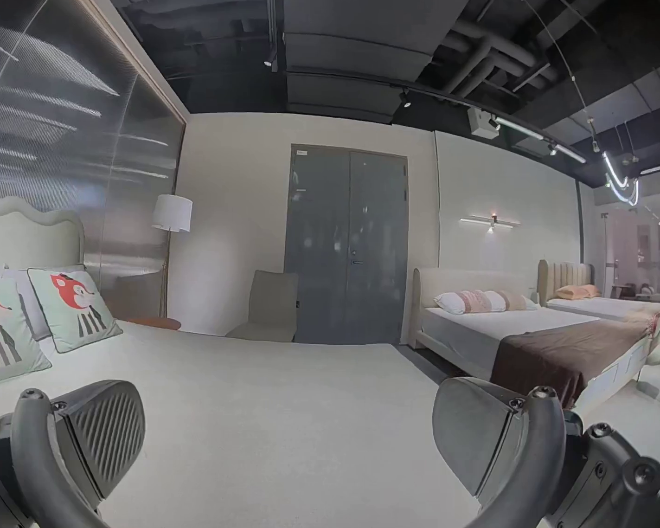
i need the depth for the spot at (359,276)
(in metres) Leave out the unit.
3.04
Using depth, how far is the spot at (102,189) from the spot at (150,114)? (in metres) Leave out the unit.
1.04
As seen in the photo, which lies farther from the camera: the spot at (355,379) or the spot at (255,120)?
spot at (255,120)
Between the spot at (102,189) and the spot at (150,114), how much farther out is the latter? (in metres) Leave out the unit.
0.48
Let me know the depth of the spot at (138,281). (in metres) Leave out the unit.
2.04
